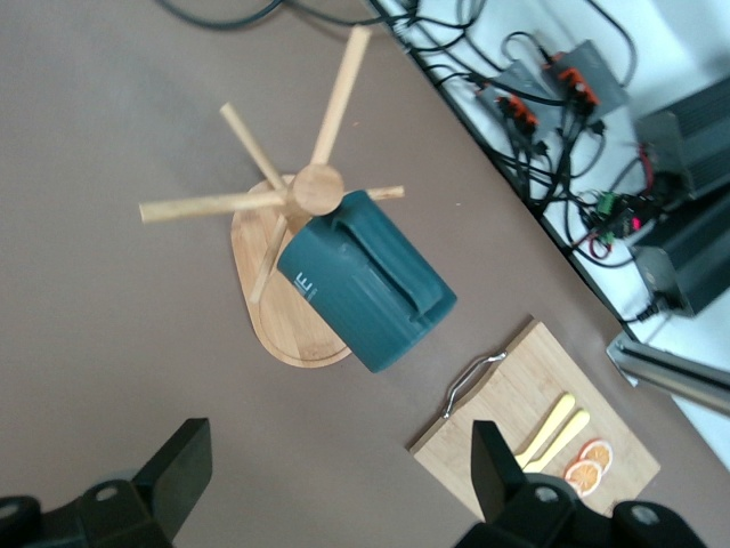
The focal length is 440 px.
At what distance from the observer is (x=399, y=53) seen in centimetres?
49.9

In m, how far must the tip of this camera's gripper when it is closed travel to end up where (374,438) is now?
0.412

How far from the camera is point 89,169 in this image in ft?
1.430

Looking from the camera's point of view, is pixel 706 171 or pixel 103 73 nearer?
pixel 103 73

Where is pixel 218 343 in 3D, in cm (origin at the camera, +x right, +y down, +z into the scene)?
(-16.6, 7.1, 48.9)

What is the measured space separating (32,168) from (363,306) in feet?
1.246

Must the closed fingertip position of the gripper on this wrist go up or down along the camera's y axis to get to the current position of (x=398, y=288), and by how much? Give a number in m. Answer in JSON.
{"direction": "up", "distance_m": 0.057}

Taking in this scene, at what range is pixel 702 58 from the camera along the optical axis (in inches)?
24.01

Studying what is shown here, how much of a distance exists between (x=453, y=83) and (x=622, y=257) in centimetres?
34.2

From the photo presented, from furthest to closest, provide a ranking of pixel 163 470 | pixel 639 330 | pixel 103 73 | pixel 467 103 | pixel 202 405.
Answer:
pixel 639 330
pixel 467 103
pixel 202 405
pixel 103 73
pixel 163 470

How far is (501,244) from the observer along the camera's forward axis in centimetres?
56.2

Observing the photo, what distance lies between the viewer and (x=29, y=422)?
1.479ft

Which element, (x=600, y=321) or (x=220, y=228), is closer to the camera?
(x=220, y=228)

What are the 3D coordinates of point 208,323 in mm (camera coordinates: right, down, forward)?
(-176, 49, 484)

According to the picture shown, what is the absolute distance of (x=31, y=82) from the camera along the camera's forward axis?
0.415m

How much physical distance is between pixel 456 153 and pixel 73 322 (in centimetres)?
46.1

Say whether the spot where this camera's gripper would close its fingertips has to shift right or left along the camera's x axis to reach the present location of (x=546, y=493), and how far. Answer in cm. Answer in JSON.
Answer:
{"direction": "right", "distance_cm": 5.3}

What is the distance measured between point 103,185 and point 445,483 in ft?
1.731

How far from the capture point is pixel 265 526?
530 mm

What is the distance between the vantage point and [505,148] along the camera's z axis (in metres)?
0.554

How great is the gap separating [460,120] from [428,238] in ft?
0.488

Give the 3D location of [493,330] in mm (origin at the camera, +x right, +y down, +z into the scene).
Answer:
(162, 67, 574)

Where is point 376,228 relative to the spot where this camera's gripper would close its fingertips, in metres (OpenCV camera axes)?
(0.015, -0.091, 0.091)

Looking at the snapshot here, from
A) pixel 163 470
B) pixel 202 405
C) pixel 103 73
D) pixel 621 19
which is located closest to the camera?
pixel 163 470

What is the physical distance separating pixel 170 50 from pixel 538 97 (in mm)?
395

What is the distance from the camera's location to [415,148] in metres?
0.518
